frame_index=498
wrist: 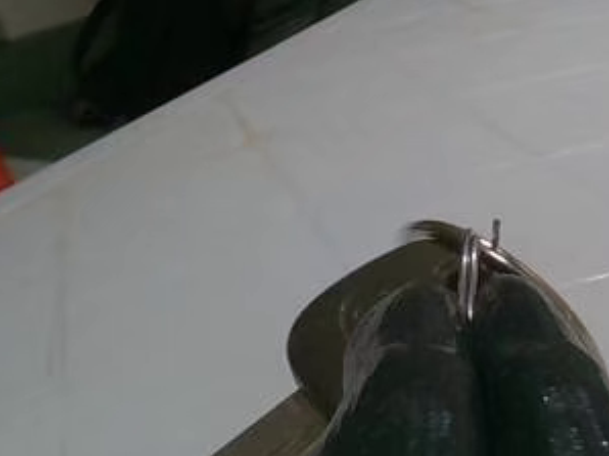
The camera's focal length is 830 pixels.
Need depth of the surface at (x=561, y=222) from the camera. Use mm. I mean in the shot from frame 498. 320 millimetres.
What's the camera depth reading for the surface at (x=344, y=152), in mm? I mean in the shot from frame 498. Its depth is about 442 millimetres.
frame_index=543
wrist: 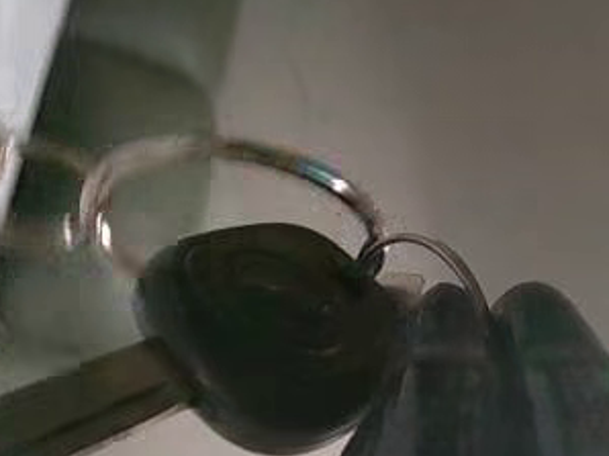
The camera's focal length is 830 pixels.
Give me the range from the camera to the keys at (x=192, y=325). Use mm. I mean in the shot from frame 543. The camera is 104 millimetres from the keys at (x=192, y=325).
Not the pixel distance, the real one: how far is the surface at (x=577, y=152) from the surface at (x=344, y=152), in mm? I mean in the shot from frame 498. About 123 millimetres, straight-line.
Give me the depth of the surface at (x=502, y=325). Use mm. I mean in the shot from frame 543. About 85 millimetres from the camera.
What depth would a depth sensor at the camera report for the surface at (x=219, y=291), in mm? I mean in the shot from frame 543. Depth: 106 millimetres.
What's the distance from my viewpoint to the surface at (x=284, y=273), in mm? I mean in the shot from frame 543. I'd say 110 millimetres.
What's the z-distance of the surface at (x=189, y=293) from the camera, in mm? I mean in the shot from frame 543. Estimated at 106 millimetres.
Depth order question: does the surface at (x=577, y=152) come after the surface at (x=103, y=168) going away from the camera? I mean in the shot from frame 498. No
